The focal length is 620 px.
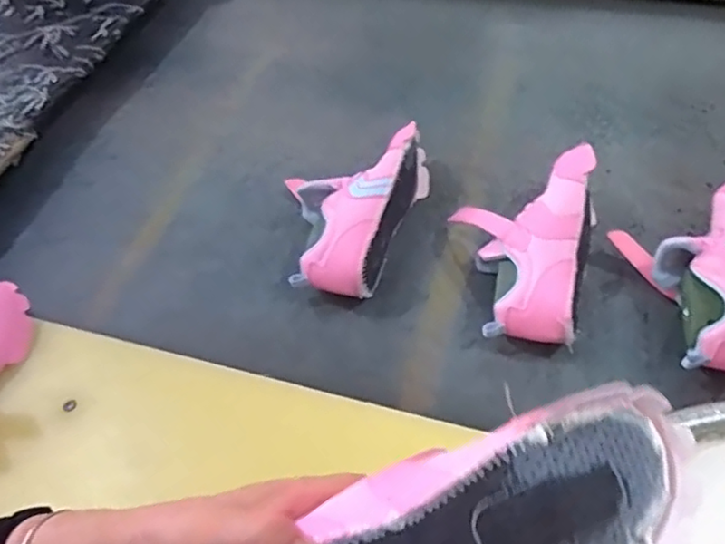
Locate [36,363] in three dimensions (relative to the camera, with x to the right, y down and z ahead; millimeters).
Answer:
(-307, 88, 603)

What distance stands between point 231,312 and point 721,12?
836 millimetres

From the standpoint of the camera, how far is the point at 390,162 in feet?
2.241

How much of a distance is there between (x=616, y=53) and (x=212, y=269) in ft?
2.107

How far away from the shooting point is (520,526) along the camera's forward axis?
0.266 meters

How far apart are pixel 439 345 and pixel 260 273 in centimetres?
21.8

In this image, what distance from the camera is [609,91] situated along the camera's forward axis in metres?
0.839

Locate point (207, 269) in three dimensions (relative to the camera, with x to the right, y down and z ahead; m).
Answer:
(-0.175, -0.001, 0.724)

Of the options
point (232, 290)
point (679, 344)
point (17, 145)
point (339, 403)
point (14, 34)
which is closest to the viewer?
point (339, 403)

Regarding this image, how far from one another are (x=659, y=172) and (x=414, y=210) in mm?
301

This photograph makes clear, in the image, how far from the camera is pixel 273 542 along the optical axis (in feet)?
0.863

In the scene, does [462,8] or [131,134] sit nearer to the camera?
[131,134]

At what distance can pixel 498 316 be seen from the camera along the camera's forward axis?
59.3 cm

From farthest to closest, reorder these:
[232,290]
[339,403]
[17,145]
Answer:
[17,145], [232,290], [339,403]

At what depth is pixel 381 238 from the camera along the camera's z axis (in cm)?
65.3

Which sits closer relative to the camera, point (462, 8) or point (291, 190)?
point (291, 190)

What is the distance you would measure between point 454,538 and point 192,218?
592 mm

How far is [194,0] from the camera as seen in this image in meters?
1.050

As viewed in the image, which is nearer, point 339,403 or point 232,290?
point 339,403

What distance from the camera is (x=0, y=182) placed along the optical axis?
31.20 inches

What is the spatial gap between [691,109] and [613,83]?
0.107m

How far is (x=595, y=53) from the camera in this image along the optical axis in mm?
901

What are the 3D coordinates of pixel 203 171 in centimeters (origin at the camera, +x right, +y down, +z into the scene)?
(-19.8, -12.4, 80.8)
